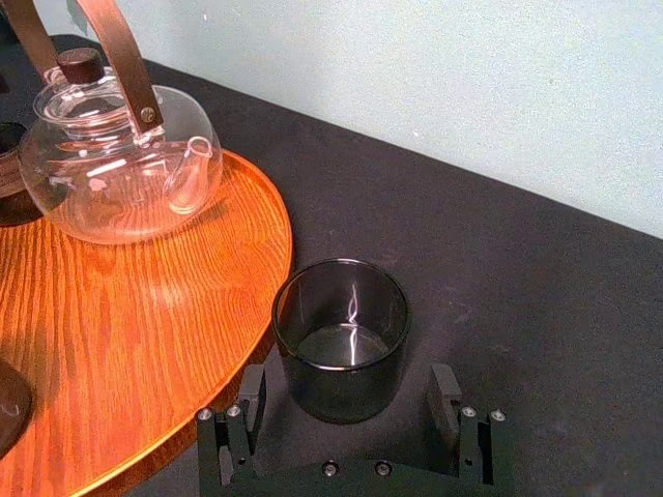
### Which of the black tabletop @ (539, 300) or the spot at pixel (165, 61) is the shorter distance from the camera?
the black tabletop @ (539, 300)

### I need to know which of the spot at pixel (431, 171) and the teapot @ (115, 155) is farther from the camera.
the spot at pixel (431, 171)

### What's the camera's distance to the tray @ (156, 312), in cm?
26.5 centimetres

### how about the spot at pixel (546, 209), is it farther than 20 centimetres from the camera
yes

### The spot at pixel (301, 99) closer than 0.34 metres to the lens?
no

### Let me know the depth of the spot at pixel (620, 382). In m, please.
0.218 metres

